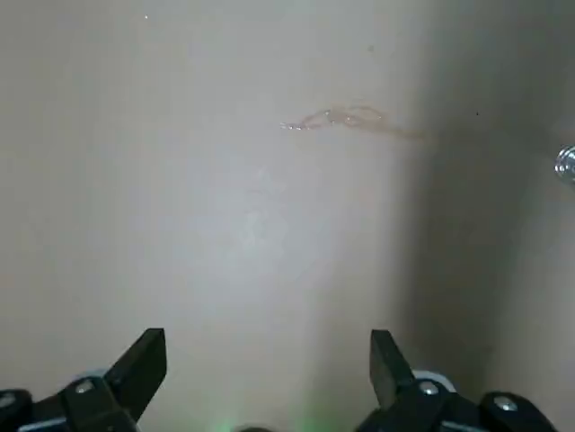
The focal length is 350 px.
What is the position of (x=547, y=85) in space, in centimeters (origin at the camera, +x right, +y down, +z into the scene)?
(37.9, -19.9, 50.7)

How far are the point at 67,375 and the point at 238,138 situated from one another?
62.6cm

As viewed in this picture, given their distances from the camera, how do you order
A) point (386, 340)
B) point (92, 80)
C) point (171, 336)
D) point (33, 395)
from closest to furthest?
1. point (386, 340)
2. point (92, 80)
3. point (171, 336)
4. point (33, 395)

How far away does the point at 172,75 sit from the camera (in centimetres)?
57.2

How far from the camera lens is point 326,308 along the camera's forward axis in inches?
24.69

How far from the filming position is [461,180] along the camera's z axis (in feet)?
1.809

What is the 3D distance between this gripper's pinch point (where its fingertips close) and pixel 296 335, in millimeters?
517

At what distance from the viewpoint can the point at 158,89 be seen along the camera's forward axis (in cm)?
58.0

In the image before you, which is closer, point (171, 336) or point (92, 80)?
point (92, 80)

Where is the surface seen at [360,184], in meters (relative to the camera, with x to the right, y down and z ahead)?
(0.118, -0.059, 0.573)

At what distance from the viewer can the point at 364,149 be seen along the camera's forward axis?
0.560 metres

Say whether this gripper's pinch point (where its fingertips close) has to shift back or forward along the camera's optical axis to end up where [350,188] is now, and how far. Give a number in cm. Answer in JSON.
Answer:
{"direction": "forward", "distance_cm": 42.0}

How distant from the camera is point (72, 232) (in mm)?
660

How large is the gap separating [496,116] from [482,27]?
129 millimetres

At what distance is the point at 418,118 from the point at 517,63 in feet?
0.508

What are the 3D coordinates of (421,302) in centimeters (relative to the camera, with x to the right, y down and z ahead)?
(23.0, 14.2, 60.3)

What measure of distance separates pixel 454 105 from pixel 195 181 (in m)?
0.436

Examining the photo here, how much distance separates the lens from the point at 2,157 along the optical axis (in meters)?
0.643

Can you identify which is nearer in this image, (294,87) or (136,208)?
(294,87)

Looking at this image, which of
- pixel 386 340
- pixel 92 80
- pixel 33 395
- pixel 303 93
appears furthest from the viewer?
pixel 33 395

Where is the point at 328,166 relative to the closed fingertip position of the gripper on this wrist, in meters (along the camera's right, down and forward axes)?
(0.073, -0.139, 0.417)

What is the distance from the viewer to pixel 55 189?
2.113 feet

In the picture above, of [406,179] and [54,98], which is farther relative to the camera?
[54,98]

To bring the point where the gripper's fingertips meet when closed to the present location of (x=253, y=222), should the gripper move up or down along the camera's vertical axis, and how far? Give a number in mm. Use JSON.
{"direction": "up", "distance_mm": 48}

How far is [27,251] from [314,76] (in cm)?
64.0

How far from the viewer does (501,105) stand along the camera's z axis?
521mm

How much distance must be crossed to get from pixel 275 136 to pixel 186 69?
0.181 meters
